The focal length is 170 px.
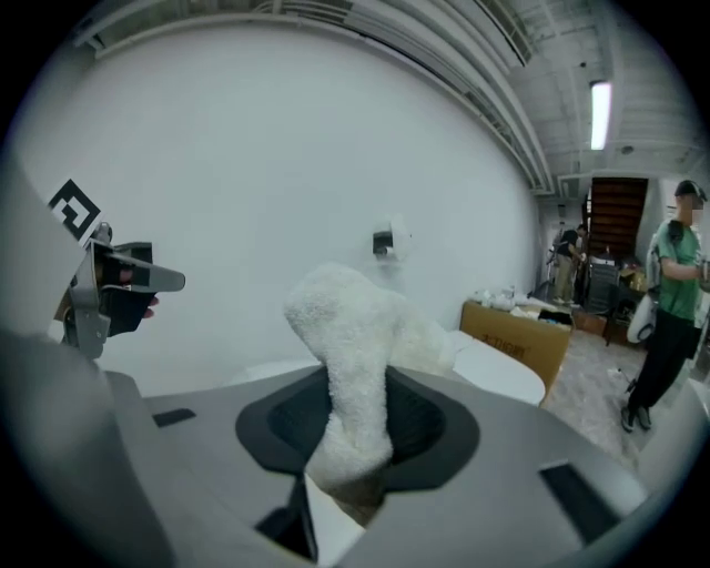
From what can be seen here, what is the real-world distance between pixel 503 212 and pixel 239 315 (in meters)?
2.46

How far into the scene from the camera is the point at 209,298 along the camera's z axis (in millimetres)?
524

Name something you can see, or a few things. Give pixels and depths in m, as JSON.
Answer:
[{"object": "cloth", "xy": [353, 332], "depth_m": 0.099}]

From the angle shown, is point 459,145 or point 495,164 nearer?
point 459,145

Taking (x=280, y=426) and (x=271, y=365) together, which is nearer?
(x=280, y=426)

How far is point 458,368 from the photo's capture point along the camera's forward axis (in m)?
0.71

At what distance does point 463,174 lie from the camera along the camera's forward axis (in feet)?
3.44

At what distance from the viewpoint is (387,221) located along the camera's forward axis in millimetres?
819

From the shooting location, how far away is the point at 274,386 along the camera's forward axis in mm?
69

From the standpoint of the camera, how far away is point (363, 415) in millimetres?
85

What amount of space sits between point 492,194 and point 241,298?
2.16 metres

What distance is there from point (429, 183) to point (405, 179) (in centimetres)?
20.6

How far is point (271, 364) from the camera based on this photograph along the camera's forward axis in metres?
0.49

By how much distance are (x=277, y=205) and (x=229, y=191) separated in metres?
0.20

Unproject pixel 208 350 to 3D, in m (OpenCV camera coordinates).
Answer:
(-0.634, 0.275, 0.538)

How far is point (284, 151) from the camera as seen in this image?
0.55 m

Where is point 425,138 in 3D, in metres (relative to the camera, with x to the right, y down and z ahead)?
(0.440, -0.964, 0.845)

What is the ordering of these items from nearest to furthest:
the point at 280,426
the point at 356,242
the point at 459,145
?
1. the point at 280,426
2. the point at 356,242
3. the point at 459,145
